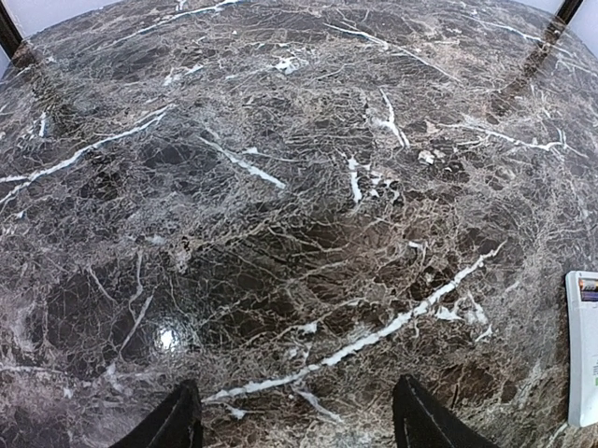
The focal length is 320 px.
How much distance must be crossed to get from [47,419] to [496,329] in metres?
0.338

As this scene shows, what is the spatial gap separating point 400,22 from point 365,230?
0.299 metres

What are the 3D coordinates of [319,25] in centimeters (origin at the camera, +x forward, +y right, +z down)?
(32.2, 3.2, -23.2)

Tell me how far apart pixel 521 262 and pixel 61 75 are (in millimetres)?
521

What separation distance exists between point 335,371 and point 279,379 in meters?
0.035

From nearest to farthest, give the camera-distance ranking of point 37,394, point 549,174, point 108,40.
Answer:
point 37,394 < point 549,174 < point 108,40

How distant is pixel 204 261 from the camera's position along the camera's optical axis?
0.688ft

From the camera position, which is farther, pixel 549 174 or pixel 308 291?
pixel 549 174

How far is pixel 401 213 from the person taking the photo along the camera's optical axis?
0.229m

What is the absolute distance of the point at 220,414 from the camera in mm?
171

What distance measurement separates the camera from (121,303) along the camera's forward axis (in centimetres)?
19.5

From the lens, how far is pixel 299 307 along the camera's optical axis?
20.0cm

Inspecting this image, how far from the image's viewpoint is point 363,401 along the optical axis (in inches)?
6.97

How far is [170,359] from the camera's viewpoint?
0.600ft

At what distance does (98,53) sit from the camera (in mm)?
303

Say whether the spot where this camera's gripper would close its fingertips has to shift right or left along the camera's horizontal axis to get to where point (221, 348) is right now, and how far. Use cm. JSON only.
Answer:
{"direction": "left", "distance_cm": 4.6}

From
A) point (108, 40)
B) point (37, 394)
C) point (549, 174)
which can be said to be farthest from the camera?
point (108, 40)

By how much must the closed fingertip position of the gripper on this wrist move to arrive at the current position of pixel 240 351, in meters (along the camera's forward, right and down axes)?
(0.095, -0.034, 0.024)

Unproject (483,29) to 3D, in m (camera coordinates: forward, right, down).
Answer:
(0.357, 0.288, -0.293)

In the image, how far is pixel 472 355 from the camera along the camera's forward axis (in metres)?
0.188

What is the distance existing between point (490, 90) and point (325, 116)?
0.690 ft

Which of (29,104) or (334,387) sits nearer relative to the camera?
(334,387)

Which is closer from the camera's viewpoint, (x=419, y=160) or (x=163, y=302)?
(x=163, y=302)

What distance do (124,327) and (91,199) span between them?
109 mm

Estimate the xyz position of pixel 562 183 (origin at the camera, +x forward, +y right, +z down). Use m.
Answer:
(0.252, 0.287, -0.044)

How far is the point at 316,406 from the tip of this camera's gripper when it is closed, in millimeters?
102

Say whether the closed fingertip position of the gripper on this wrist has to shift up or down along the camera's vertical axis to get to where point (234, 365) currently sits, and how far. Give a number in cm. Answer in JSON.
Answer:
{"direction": "down", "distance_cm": 3.3}
